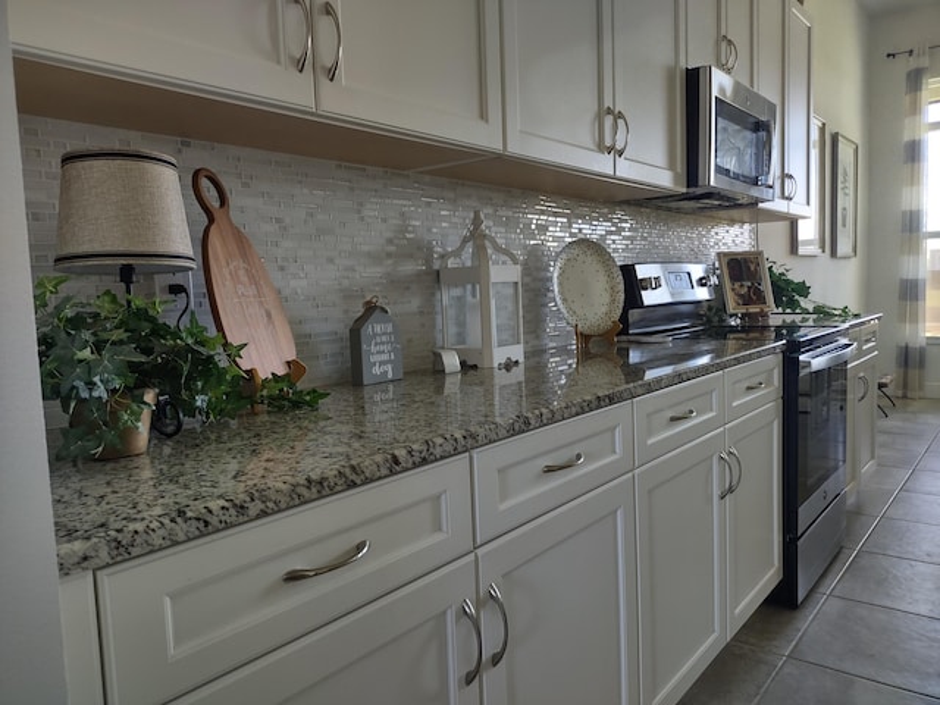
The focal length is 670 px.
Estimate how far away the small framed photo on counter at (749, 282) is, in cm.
305.7
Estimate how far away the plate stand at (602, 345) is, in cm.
223.4
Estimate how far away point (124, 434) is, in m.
0.882
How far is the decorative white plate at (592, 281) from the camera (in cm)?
217.4
